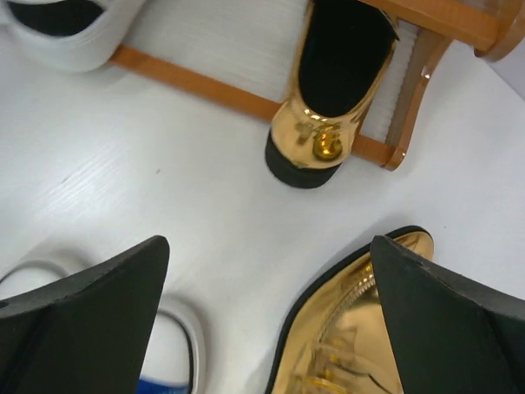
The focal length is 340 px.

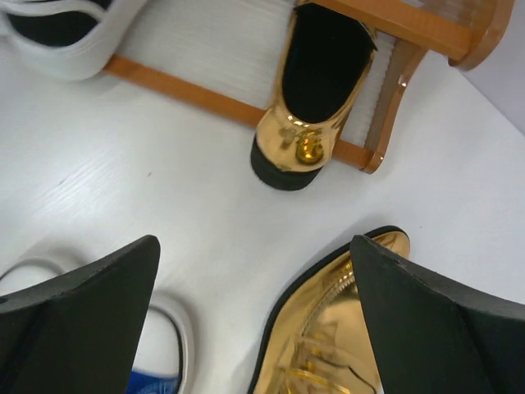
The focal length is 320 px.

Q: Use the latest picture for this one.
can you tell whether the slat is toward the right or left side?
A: right
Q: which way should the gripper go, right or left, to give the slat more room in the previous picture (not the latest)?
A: left
